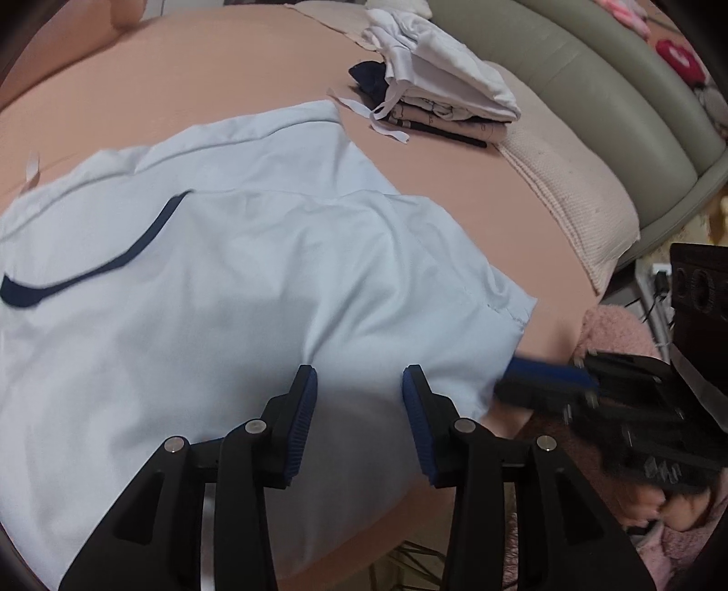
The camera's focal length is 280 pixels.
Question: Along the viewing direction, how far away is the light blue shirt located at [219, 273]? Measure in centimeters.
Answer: Roughly 12.6cm from the viewpoint.

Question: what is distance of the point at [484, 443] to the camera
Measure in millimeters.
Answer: It's roughly 67mm from the lens.

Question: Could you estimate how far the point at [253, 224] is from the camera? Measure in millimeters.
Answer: Close to 144mm.

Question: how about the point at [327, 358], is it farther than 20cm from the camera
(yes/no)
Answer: no

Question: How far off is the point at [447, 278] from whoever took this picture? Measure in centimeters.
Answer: Somewhere near 14.8cm.

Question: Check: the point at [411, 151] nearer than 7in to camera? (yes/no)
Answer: no

